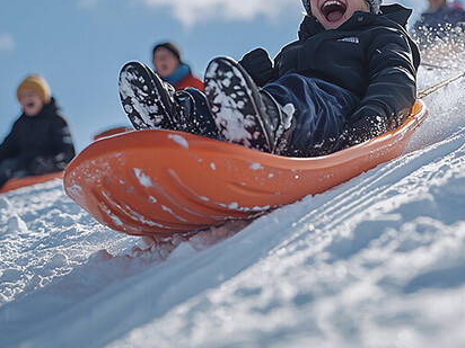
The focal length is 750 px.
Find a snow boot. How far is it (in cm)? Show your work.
Location: (245, 108)
Opposite edges: (208, 67), (281, 149)
Span in the image = √((281 − 208)² + (149 − 67)²) = 110 px
Actual span ≈ 21.3 cm
Depth = focal length × actual span ÷ span in the image = 750 × 21.3 ÷ 110 = 145.2 cm
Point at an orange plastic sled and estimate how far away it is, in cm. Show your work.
Location: (207, 178)
Opposite edges: (68, 192), (403, 148)
Span in the image = √((403 − 68)² + (192 − 148)²) = 338 px
Actual span ≈ 65.7 cm
Depth = focal length × actual span ÷ span in the image = 750 × 65.7 ÷ 338 = 145.8 cm
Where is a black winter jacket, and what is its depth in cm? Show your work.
Location: (356, 61)
Opposite edges: (247, 54), (417, 65)
Span in the image = √((417 − 247)² + (65 − 54)²) = 170 px
Actual span ≈ 44.9 cm
Depth = focal length × actual span ÷ span in the image = 750 × 44.9 ÷ 170 = 198.1 cm
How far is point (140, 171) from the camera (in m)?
1.42
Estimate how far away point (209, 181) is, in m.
1.42
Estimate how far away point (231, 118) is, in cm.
144.9
